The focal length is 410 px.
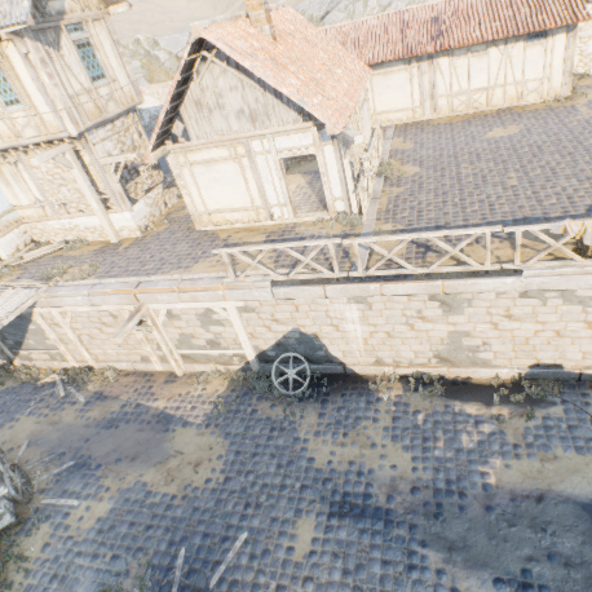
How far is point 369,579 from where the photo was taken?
8.21 meters

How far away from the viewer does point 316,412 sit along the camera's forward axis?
11.5m

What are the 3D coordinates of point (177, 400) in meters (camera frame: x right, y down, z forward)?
(-3.62, 3.17, 13.25)

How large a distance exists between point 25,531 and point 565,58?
24.3 m

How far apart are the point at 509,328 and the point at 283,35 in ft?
36.6

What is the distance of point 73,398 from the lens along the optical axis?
1454 centimetres

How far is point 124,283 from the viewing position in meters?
12.8

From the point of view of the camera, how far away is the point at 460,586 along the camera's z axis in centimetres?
773

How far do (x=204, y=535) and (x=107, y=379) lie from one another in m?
7.10

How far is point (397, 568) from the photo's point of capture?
8.22 metres

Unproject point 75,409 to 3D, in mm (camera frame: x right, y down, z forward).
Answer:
(-7118, 3620, 14098)

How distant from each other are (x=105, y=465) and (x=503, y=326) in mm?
11188

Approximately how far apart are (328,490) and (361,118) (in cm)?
1175

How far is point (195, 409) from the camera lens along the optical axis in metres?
12.8

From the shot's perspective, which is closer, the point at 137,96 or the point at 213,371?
the point at 213,371

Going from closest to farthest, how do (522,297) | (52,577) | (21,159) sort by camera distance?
(522,297)
(52,577)
(21,159)

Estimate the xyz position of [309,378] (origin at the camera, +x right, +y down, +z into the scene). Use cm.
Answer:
(42, 232, 1208)

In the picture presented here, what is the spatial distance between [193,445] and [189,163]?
8.50 metres

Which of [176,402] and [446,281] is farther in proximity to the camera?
[176,402]

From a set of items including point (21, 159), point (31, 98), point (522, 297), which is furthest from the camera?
point (21, 159)

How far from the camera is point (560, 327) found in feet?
31.2

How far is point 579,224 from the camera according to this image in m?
7.93

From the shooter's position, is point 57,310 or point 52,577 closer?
point 52,577
